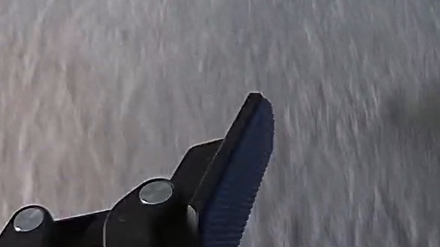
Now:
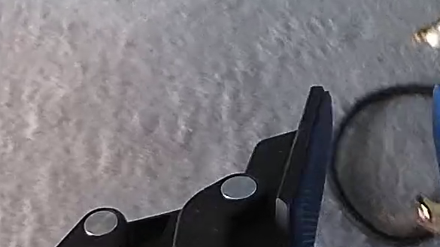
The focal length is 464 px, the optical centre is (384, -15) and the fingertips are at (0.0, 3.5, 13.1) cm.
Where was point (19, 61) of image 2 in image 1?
[13, 103]
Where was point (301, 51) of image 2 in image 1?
[336, 125]
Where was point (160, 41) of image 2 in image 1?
[172, 98]
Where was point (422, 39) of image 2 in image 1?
out of view
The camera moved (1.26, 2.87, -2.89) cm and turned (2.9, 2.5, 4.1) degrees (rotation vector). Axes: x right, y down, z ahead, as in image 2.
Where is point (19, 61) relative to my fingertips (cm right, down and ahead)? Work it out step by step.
In image 1: (13, 103)
Lens distortion: too large to triangulate
Estimated depth: about 14.7 cm
Right of the camera: about -15.2 cm
Down from the camera: about 3.1 cm
From the fingertips = (right, down, depth) - fingertips = (-15.2, 3.1, 14.7) - (0.0, 3.5, 13.1) = (-15.2, -0.4, 1.6) cm
Is that point where the fingertips would close? no
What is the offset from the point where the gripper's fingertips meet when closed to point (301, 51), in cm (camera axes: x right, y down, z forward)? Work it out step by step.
In image 1: (336, 125)
Lens distortion: small
Without the rotation = (336, 125) rotated by (-2.9, -2.5, -4.1) degrees = (326, 156)
Parallax in y = 156 - 51 = 105 px
Pixels from centre = 156 - (-15) = 171 px
Depth = (focal length * move down - pixels from centre * move ahead) / parallax = (464 * 2.87 - 171 * (-2.89)) / 105 = (1331.68 - (-494.19)) / 105 = 1825.87 / 105 = 17.4 cm
Right of the camera = (x - centre x) * depth / focal length = (301 - 384) * 17.4 / 464 = -3.1 cm
Down from the camera = (y - centre y) * depth / focal length = (51 - (-15)) * 17.4 / 464 = 2.5 cm
From the fingertips = (right, down, depth) - fingertips = (-3.1, 2.5, 17.4) - (0.0, 3.5, 13.1) = (-3.1, -1.0, 4.3) cm
Is that point where the fingertips would close? no
